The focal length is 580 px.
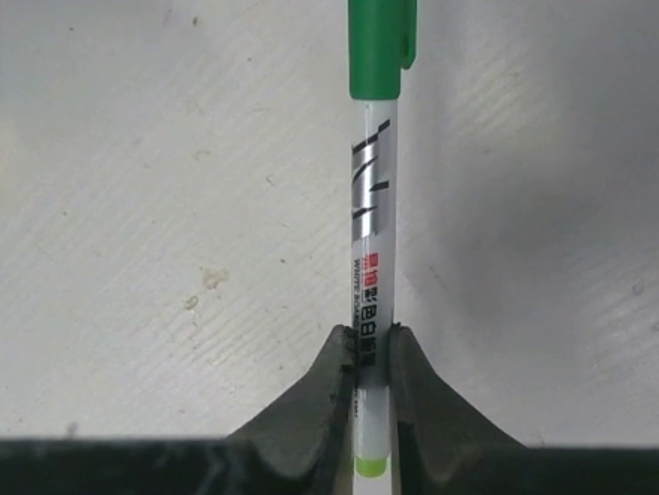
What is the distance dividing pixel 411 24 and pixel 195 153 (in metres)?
0.094

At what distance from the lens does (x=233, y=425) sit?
21.3 cm

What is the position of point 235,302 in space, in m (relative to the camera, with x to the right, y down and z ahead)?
(-0.032, 0.019, 0.200)

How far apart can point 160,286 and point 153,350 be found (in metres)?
0.026

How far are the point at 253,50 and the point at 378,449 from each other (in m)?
0.119

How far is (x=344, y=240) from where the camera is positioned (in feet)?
0.591

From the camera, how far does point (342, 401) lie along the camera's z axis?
3.77 inches

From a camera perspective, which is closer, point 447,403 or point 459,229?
point 447,403

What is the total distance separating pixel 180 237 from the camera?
202 mm

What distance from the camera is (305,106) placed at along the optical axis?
0.574ft

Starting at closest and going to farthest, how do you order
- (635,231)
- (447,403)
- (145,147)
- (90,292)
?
(447,403) < (635,231) < (145,147) < (90,292)

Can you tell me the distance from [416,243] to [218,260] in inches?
2.69

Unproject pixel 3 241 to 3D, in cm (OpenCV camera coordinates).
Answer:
(-12.4, -0.2, 23.2)

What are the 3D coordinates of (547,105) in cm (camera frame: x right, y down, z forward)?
(5.8, -3.7, 15.0)

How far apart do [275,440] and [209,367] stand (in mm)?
139

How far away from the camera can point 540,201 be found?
15.6 cm

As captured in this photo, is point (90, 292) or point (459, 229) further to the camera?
point (90, 292)

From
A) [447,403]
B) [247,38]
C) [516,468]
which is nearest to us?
[516,468]

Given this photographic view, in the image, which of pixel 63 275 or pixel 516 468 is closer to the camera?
pixel 516 468

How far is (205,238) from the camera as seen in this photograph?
19.9 centimetres

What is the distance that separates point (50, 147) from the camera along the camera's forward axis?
0.699ft

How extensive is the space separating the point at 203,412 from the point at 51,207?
9.3 centimetres

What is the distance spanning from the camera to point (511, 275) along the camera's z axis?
16.4cm
